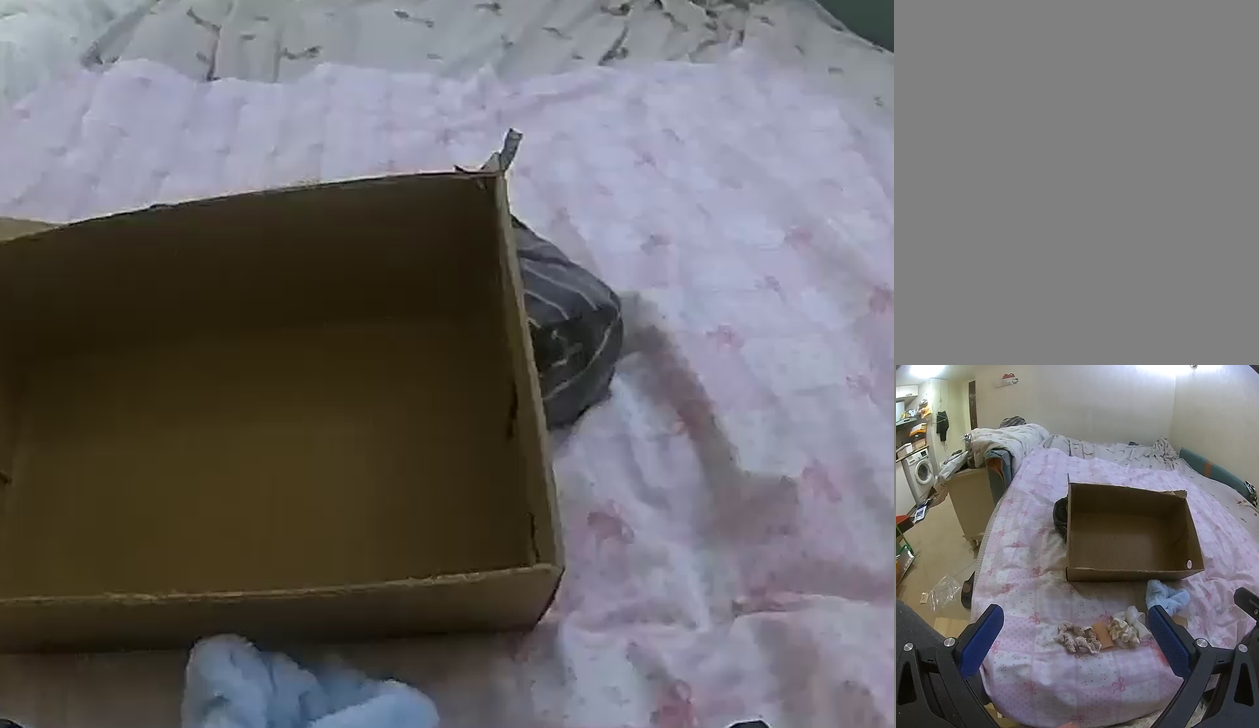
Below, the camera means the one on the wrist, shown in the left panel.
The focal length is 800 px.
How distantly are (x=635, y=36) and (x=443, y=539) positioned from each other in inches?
47.03

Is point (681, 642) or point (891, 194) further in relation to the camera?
point (891, 194)

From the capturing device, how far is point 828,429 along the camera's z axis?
0.406 metres

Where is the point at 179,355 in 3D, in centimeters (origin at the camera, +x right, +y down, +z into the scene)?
(-14.8, -0.7, 42.8)

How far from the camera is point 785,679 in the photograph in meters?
0.281

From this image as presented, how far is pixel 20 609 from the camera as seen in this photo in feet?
0.870

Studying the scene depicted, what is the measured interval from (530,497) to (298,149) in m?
0.583

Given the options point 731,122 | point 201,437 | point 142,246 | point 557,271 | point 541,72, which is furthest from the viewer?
point 541,72

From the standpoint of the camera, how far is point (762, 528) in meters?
0.367

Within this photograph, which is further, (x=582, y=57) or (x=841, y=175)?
(x=582, y=57)

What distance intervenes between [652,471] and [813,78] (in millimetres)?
899

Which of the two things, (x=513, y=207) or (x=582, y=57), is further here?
(x=582, y=57)

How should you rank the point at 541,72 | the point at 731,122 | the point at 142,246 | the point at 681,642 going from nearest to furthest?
the point at 681,642, the point at 142,246, the point at 731,122, the point at 541,72

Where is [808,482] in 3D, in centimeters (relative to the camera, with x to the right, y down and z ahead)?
(18.7, 5.4, 37.7)

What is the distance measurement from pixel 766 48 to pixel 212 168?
2.915ft

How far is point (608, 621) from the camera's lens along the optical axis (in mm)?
332

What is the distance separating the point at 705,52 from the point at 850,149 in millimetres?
531

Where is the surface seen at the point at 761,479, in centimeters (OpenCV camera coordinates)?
(16.2, 5.4, 38.3)

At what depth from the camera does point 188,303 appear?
16.05 inches

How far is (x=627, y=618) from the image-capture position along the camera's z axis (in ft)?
1.104

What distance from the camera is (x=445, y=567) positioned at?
35.4 centimetres

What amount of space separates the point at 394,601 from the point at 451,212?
0.183 meters

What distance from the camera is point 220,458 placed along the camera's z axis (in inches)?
15.51
